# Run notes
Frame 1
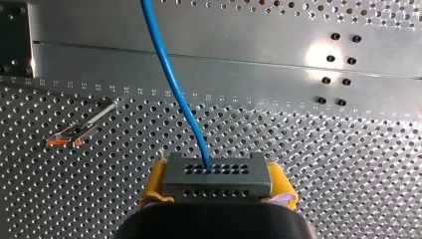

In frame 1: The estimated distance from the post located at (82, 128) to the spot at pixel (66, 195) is 218 mm.
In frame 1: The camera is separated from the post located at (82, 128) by 324 mm.
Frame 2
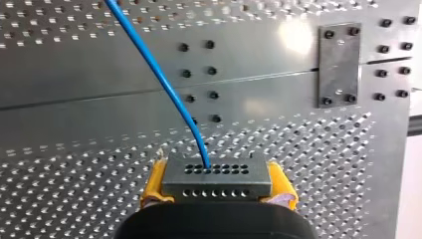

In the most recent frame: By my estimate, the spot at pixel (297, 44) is 358 mm from the camera.
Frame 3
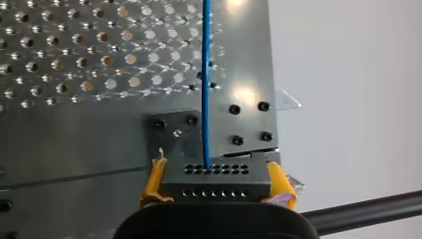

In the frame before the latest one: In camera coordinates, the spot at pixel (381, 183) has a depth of 428 mm.
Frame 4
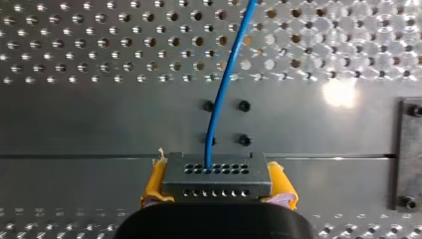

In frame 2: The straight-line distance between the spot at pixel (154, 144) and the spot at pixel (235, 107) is 114 mm.
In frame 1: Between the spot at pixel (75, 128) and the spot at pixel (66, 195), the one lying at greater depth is the spot at pixel (66, 195).
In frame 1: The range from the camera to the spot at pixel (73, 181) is 480 mm.
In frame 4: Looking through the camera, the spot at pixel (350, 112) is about 255 mm away.
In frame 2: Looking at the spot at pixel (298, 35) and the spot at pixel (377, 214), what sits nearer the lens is the spot at pixel (298, 35).
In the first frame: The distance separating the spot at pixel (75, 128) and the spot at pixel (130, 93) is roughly 125 mm.
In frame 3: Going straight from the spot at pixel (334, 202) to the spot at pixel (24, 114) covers 344 mm.
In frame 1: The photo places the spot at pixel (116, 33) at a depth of 413 mm.
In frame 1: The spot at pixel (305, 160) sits 474 mm from the camera.
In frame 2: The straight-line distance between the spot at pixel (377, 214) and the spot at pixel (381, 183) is 51 mm.
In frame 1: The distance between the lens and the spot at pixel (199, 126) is 454 mm.
